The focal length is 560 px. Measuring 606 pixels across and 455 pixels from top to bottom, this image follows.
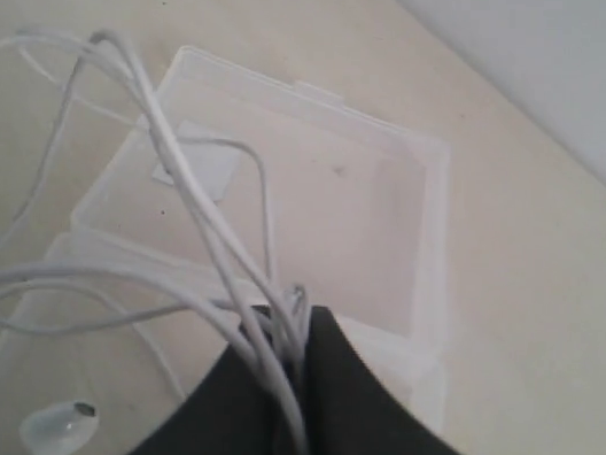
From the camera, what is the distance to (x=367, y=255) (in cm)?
19.8

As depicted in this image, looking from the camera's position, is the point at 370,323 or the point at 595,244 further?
the point at 595,244

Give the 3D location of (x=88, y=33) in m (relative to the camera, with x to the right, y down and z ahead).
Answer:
(-0.086, -0.078, 0.222)

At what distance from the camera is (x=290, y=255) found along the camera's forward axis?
0.19m

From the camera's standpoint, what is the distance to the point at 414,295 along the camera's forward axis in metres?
0.19

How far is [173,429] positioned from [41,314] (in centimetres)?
9.5

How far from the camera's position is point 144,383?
15.0 centimetres

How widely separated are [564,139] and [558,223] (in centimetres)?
5.1

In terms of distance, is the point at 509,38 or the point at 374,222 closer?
the point at 374,222

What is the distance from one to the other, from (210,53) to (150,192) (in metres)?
0.08

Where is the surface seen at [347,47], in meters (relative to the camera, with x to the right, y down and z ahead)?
(0.021, -0.087, 0.269)

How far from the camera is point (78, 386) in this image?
0.14m

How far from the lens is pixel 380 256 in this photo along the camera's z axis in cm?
20.0

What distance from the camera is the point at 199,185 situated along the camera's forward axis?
0.19 meters

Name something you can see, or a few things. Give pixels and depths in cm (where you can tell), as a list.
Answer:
- case (379,225): 20.8 cm
- cable (186,183)

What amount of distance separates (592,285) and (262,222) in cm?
13.0

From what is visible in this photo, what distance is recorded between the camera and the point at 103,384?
14.7 cm

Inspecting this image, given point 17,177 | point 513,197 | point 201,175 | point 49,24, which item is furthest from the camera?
point 513,197
